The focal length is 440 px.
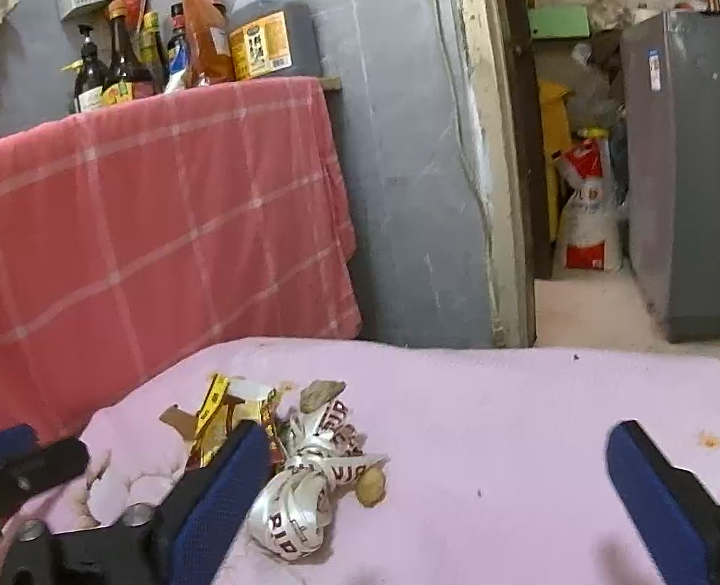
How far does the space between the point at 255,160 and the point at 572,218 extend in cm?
126.9

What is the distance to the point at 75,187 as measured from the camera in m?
0.296

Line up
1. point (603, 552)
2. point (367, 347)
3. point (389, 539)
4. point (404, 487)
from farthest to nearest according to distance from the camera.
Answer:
point (367, 347), point (404, 487), point (389, 539), point (603, 552)

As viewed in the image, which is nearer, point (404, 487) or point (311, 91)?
point (404, 487)

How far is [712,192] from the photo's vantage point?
736 mm

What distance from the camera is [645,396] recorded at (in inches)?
7.95

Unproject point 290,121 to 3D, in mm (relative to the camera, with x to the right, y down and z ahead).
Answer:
(-97, -223, 540)

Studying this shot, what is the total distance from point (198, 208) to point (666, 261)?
1038 millimetres

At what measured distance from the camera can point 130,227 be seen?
1.162 feet

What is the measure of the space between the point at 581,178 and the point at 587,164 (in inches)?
2.19

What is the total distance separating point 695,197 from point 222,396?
1.025 meters

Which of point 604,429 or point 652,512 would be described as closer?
point 652,512

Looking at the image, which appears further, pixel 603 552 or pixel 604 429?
pixel 604 429

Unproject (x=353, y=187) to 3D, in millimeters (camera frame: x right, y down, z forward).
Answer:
(-14, -176, 724)

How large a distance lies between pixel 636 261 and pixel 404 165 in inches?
37.79

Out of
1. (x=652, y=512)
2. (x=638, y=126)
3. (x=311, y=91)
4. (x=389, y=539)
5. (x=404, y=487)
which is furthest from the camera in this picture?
(x=638, y=126)

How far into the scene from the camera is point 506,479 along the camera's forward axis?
0.184 m

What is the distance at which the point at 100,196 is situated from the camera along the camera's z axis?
32.0cm

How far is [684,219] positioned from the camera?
79.8 centimetres

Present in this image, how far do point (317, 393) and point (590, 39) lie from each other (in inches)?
62.68

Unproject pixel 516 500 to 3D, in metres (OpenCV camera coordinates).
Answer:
(0.067, 0.094, 0.170)

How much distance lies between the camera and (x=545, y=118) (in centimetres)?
131.6

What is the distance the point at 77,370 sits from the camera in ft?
1.049
